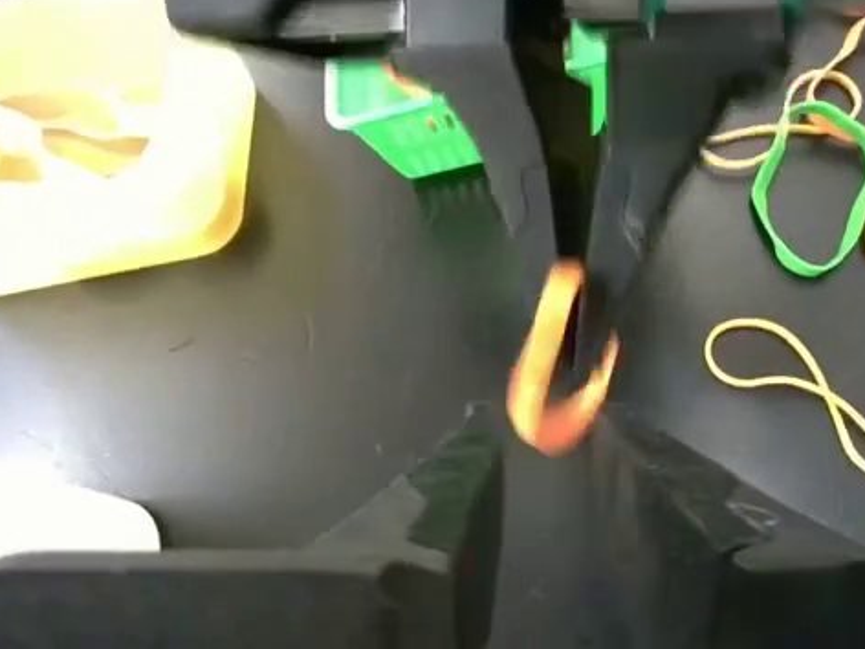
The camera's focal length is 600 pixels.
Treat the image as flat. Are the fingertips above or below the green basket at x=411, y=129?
below
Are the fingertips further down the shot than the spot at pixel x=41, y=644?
no
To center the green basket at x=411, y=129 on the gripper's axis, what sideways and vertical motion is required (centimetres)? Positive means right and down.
(-4.3, -4.8)
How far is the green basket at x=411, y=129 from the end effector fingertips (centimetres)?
15.6
